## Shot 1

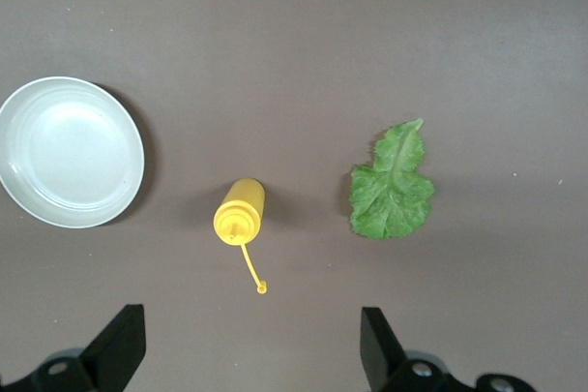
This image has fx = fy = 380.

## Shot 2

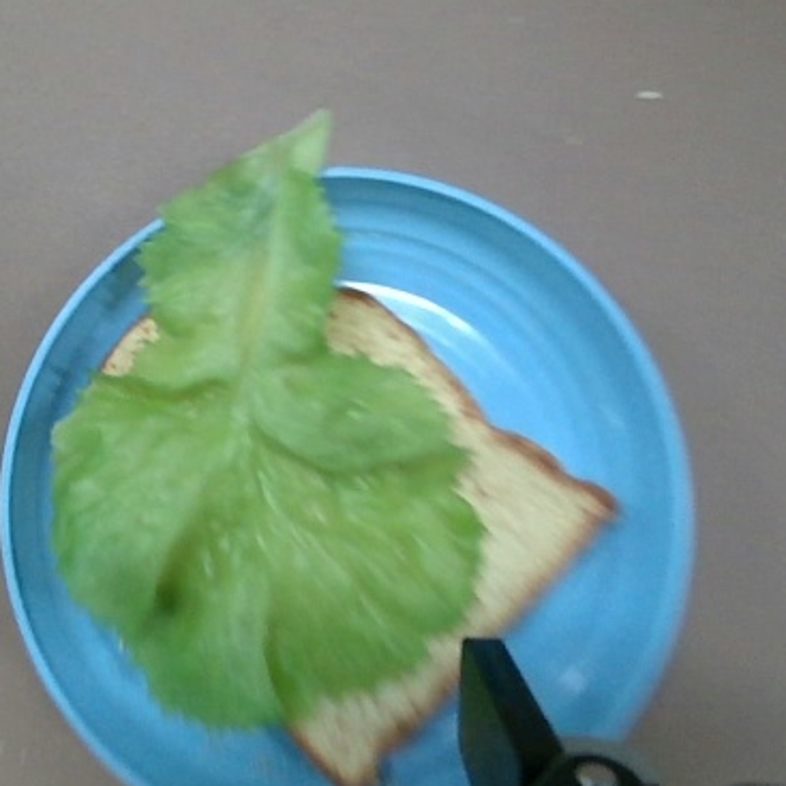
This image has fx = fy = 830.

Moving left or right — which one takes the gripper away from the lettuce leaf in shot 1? Left
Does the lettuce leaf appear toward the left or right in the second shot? Left
